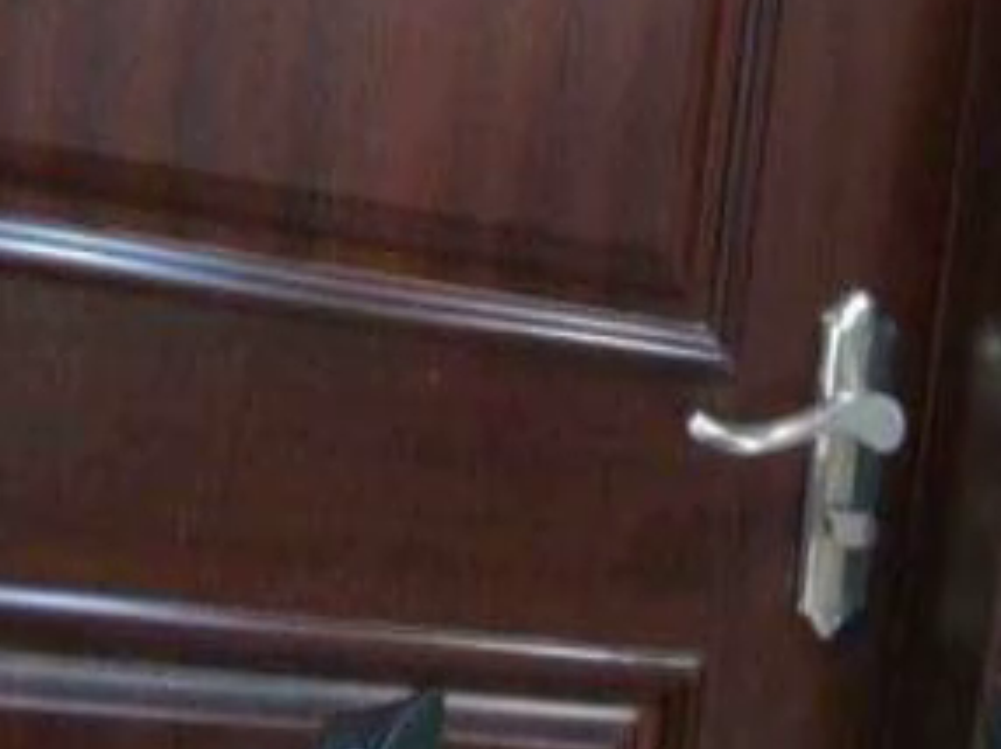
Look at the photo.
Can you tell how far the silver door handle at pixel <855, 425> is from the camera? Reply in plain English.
The distance between the lens and the silver door handle at pixel <855, 425> is 58.9 cm.
